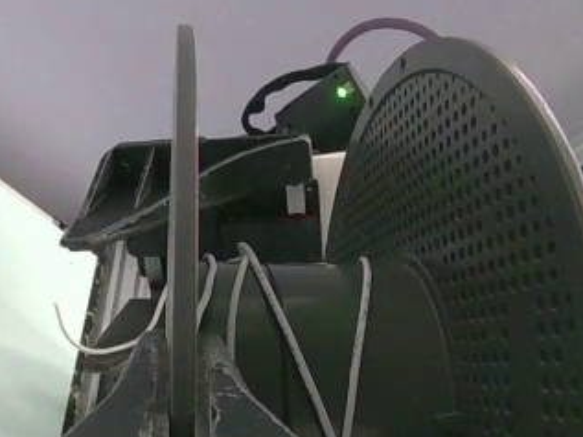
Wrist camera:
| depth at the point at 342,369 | 17 cm. |
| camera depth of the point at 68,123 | 89 cm. |
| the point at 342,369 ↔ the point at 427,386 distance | 2 cm. |
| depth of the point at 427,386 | 17 cm. |
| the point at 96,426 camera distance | 9 cm. |
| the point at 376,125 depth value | 22 cm. |
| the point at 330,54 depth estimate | 85 cm. |
